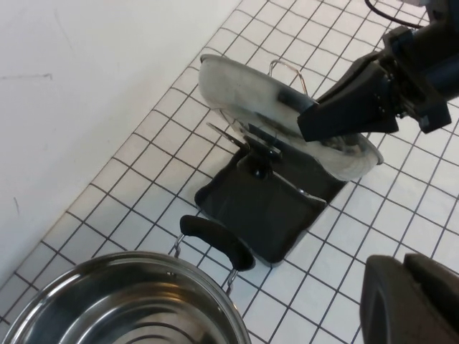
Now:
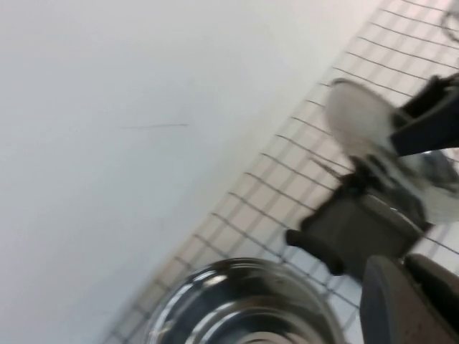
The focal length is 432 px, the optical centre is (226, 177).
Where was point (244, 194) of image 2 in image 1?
[131, 159]
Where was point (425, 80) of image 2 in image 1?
[332, 32]
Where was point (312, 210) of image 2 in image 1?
[208, 177]
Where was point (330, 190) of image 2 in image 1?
[229, 153]
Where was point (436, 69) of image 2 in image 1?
[343, 20]
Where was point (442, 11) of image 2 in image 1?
out of view
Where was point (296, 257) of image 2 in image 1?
hidden
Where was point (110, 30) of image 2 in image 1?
out of view
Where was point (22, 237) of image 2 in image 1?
out of view
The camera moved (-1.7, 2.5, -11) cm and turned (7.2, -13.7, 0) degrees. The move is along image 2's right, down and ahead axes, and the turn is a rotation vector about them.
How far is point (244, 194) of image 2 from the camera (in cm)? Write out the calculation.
In image 1: (131, 159)
Lens distortion: small
With the camera's turn undone = (131, 159) rotated by (-7.2, 13.7, 0) degrees = (236, 213)
Parallax in y = 213 - 194 = 19 px
Pixels from centre = 213 - 177 = 36 px
Depth = (focal length × move down - pixels from centre × move ahead) / parallax = (432 × 2.5 - 36 × (-11)) / 19 = (1080 - (-396)) / 19 = 1476 / 19 = 77.7 cm
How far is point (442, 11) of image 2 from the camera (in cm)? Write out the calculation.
In image 1: out of view, so can't triangulate
Estimated depth ≈ 90.0 cm
